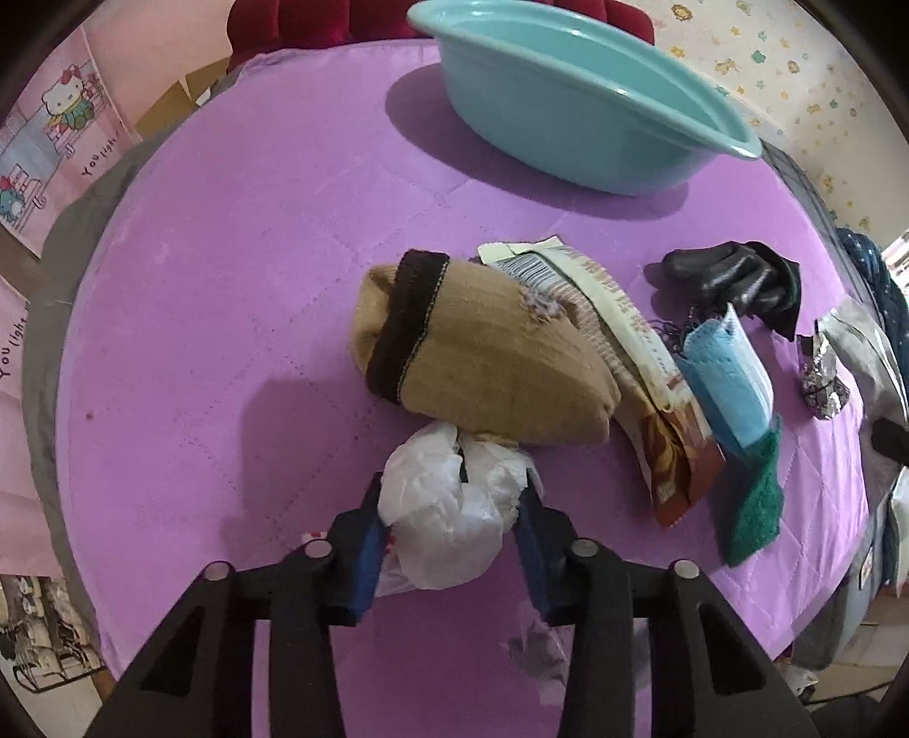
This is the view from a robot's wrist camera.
- Distance between the blue face mask at pixel (724, 372) and the white bag at pixel (449, 524) please
Answer in centimetres. Number only.
= 13.8
- What would you say the width of the white bag at pixel (449, 524) is (centimetres)? Number only.
= 4.3
- Depth-wise, the white bag at pixel (449, 524) or the blue face mask: which comes first?
= white bag
